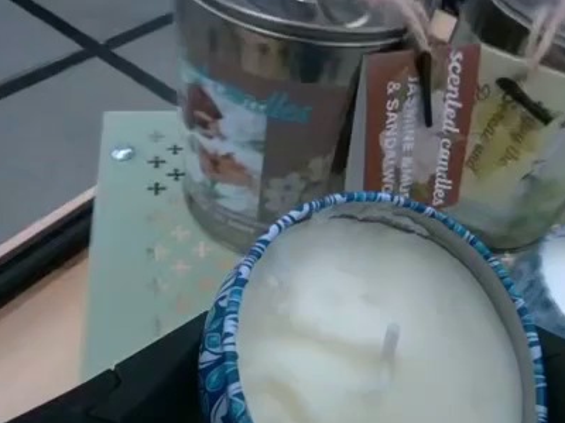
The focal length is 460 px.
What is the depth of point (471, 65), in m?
0.125
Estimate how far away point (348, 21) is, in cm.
12.1
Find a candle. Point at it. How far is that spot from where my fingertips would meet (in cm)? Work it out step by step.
Where the fingertips would meet: at (357, 337), depth ≈ 11.0 cm
Candle: at (376, 354), depth ≈ 9.0 cm
Forward = object depth − fingertip depth = 9.0 − 11.0 = -2.0 cm
Right of the fingertips ≈ 0.2 cm
Down from the fingertips ≈ 0.0 cm
Straight-line distance = √(forward² + right² + down²) = √((-2.0)² + 0.2² + 0.0²) = 2.0 cm
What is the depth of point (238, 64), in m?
0.123
